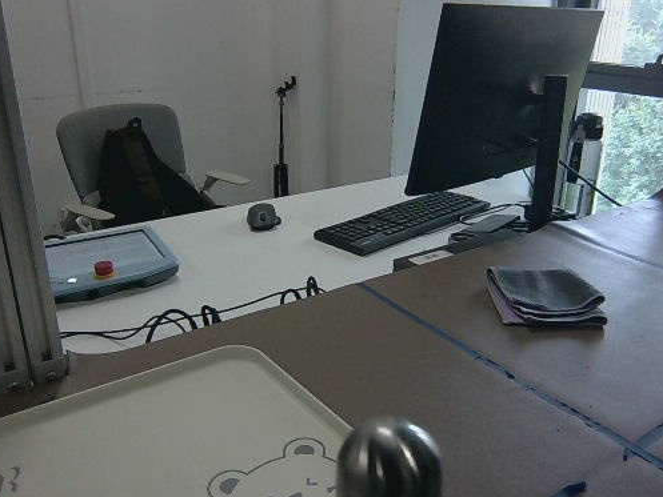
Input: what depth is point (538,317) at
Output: 71.0 cm
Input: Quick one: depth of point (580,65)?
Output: 125.1 cm
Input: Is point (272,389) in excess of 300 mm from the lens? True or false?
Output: true
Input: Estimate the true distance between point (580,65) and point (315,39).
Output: 153.2 cm
